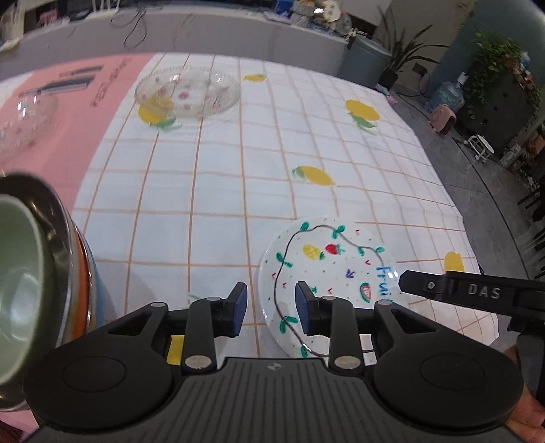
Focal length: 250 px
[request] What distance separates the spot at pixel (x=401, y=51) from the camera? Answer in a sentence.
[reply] The spot at pixel (x=401, y=51) has a depth from the camera of 1327 millimeters.
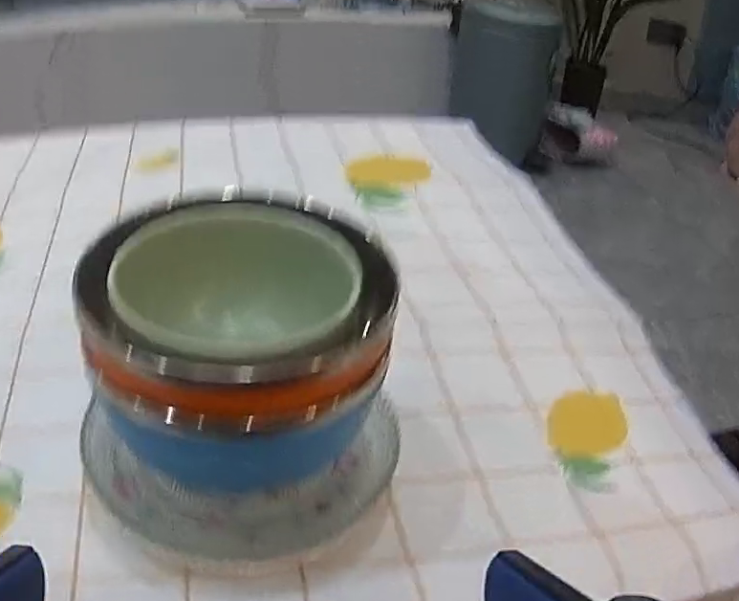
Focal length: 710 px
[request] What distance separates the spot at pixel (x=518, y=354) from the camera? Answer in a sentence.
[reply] The spot at pixel (x=518, y=354) has a depth from the camera of 458 millimeters.
